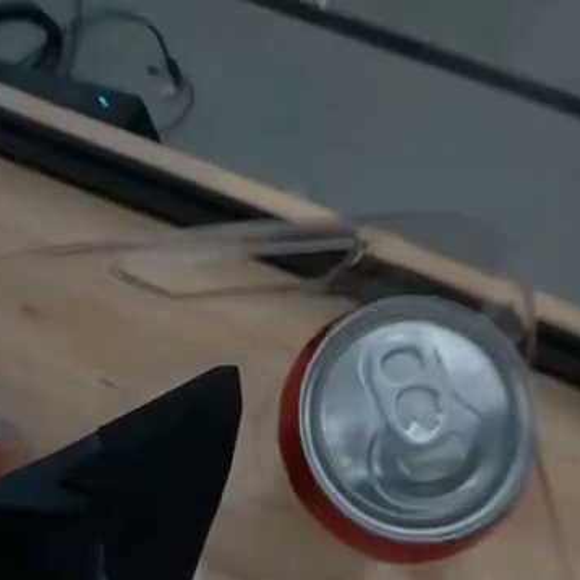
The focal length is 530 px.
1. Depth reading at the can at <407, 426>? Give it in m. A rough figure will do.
approximately 0.12 metres
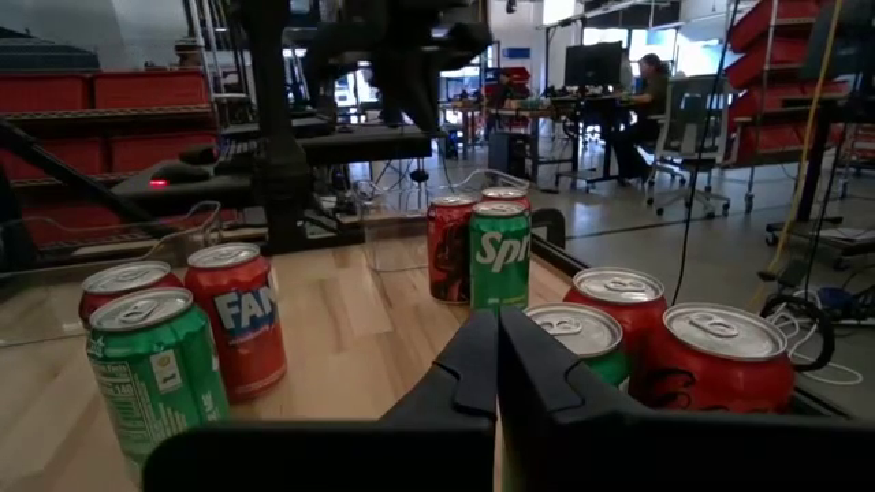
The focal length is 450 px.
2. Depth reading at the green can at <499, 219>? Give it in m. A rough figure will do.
approximately 0.45 metres
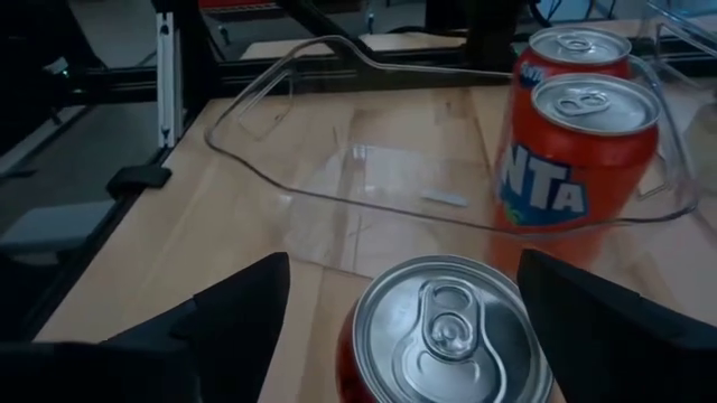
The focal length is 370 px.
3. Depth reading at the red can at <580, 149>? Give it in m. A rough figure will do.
approximately 0.16 metres
